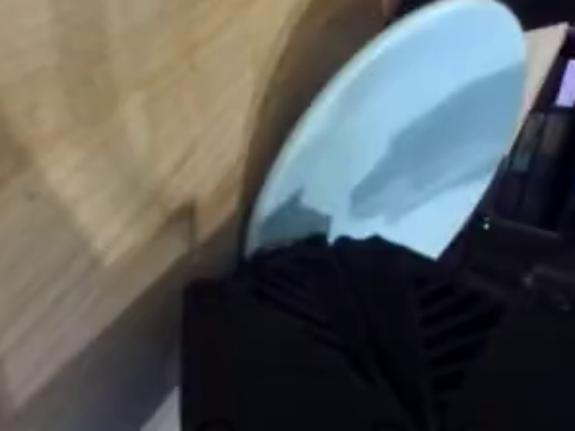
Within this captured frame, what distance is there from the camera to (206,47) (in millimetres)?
142

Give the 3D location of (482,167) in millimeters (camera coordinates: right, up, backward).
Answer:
(59, 15, -231)

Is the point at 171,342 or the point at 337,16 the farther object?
the point at 337,16

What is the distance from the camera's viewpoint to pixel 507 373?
0.502 feet

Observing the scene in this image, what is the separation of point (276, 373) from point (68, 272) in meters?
0.05

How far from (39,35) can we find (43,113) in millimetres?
12

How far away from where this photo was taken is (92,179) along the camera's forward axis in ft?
0.39

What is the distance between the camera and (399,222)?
0.22 metres

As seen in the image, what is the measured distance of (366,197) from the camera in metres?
0.21

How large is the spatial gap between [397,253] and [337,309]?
0.084 feet

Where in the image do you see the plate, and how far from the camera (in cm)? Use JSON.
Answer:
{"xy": [403, 134], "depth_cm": 20.5}

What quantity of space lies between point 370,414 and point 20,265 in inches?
2.77

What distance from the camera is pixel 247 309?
159 millimetres

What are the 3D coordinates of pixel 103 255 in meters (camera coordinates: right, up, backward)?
(-0.034, -0.008, -0.129)

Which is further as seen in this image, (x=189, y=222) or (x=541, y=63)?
(x=541, y=63)

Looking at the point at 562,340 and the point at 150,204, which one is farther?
the point at 562,340

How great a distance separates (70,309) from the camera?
12.4 centimetres

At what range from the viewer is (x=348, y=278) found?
0.18 m
